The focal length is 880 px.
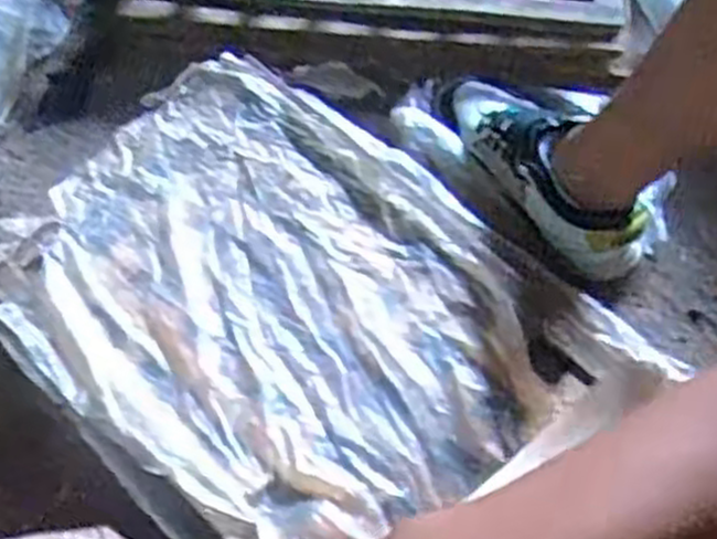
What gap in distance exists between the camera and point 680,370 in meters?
0.791

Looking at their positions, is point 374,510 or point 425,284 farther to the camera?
point 425,284

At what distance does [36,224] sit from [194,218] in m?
0.138

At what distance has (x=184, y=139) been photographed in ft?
2.676

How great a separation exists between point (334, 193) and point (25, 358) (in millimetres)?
298

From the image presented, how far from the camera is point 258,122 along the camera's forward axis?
0.826 metres

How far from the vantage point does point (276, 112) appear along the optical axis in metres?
0.831

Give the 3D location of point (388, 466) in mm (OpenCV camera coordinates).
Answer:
(23, 152, 708)

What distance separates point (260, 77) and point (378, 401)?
33.1 cm

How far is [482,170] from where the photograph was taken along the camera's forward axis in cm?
80.5

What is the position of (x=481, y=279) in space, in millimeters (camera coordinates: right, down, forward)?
(106, 8, 778)

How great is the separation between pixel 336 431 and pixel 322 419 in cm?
1.5

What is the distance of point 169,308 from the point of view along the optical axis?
0.746 m

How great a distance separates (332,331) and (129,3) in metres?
0.416

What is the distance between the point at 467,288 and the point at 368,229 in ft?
0.330

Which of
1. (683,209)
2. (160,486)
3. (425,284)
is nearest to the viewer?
(160,486)

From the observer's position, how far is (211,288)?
2.484 feet

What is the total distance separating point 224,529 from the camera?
0.674 meters

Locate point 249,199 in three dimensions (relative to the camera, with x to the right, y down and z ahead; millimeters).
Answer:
(-99, -64, 798)

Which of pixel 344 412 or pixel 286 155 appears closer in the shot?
pixel 344 412

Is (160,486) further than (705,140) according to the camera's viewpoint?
No

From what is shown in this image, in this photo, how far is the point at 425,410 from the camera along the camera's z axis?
2.390 feet

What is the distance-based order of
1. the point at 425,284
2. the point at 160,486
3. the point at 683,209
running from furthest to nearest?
the point at 683,209, the point at 425,284, the point at 160,486
